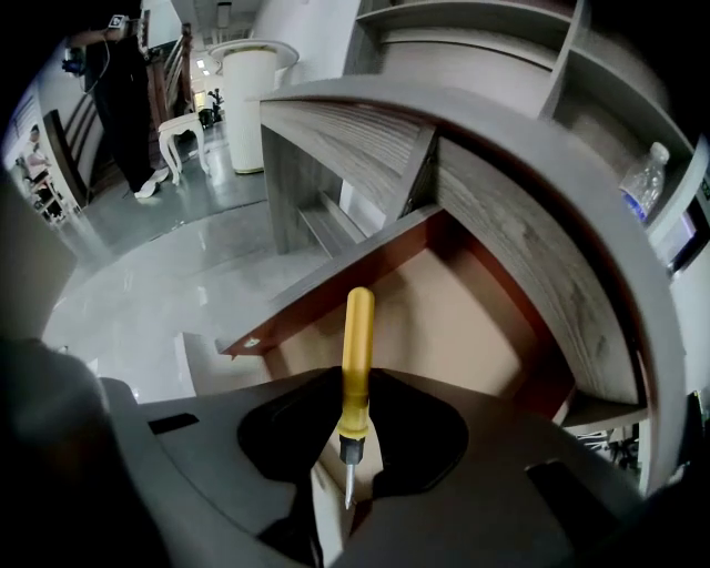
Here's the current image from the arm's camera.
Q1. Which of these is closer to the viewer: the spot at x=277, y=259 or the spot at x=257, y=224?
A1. the spot at x=257, y=224

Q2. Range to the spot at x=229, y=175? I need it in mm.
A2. approx. 759 mm

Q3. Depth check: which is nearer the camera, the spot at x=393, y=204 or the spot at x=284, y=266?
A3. the spot at x=393, y=204

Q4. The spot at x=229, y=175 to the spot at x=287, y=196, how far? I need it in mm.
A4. approx. 572 mm

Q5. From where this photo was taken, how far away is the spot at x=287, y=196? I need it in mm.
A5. approx. 633 mm

